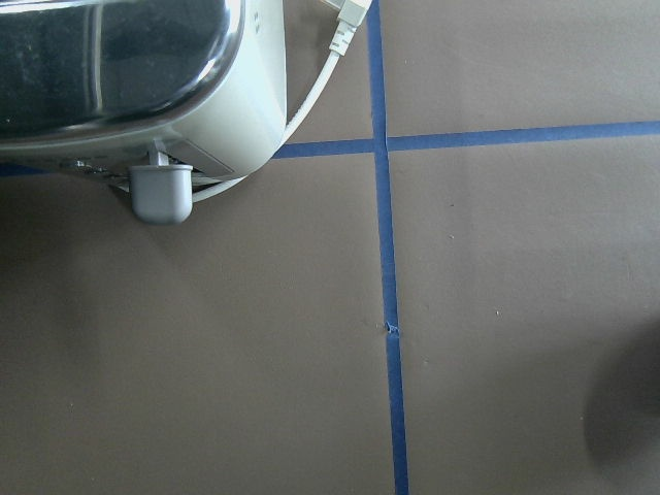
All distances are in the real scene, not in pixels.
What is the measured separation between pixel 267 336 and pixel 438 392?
13.1cm

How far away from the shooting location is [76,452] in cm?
34.9

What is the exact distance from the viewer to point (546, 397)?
0.348 meters

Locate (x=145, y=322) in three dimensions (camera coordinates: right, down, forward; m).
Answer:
(-0.134, 0.052, 0.348)

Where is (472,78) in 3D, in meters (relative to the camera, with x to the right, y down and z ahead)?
(0.102, -0.123, 0.343)

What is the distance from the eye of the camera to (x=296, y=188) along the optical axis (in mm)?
346

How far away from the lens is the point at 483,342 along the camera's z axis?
347 mm

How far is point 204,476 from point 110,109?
28.2 cm

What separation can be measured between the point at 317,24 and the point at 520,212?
19.9cm

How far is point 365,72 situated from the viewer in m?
0.343

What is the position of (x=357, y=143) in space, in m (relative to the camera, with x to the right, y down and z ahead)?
(0.019, -0.077, 0.345)

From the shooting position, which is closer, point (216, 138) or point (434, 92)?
point (216, 138)

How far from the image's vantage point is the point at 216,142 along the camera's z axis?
0.226m

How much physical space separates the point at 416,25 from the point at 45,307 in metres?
0.336

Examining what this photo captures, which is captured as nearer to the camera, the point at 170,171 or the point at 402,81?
the point at 170,171

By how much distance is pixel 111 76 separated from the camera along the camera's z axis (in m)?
0.164

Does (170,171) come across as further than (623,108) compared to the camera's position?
No

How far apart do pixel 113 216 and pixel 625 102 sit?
0.377m

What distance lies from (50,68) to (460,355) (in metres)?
0.299

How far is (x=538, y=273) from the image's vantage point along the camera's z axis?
346mm

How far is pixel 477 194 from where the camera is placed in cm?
34.5
